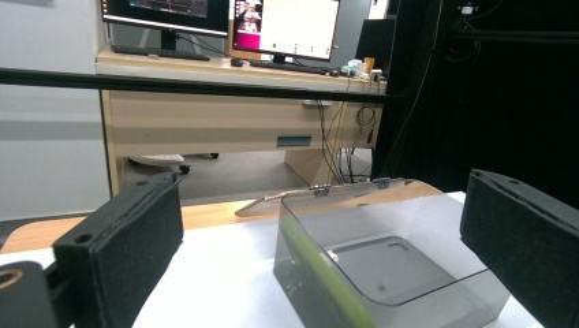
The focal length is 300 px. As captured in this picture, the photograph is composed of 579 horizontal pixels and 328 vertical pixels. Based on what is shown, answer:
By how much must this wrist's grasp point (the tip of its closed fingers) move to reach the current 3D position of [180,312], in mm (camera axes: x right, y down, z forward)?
(-117, 139, 176)

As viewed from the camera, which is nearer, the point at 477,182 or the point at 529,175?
the point at 477,182

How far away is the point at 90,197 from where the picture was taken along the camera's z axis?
132.3 centimetres

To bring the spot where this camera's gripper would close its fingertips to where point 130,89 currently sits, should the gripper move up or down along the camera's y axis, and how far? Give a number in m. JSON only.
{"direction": "up", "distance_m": 0.250}

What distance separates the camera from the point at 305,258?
281 mm

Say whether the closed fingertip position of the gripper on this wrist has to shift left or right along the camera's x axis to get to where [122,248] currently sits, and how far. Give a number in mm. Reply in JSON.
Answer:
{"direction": "left", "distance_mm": 45}

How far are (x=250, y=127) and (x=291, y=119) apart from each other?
22.9 cm

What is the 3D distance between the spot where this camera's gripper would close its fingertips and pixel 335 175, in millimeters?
1888

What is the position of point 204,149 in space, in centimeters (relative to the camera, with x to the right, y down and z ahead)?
(-43.7, -7.2, 150.1)

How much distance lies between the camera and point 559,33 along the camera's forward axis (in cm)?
100.2

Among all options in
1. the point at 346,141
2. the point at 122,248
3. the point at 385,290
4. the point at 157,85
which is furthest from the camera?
the point at 346,141

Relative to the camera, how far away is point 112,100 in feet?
3.99

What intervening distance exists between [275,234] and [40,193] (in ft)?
4.27

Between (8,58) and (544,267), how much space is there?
56.36 inches

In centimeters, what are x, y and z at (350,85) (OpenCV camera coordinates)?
(33.1, -43.4, 164.0)

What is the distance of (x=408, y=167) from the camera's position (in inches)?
62.98

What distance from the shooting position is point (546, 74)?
44.25 inches

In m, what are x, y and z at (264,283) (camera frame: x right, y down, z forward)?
(-0.030, 0.137, 0.339)

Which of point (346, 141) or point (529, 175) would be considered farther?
point (346, 141)

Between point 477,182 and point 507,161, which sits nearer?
point 477,182

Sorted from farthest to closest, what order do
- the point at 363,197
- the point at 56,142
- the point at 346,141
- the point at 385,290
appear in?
the point at 346,141 > the point at 56,142 > the point at 363,197 > the point at 385,290

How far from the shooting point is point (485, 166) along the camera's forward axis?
137.0 cm

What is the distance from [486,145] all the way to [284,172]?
4.215 feet

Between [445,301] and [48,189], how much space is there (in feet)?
4.98

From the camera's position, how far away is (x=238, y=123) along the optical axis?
1504mm

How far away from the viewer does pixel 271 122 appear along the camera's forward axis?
1571mm

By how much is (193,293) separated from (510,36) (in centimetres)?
141.0
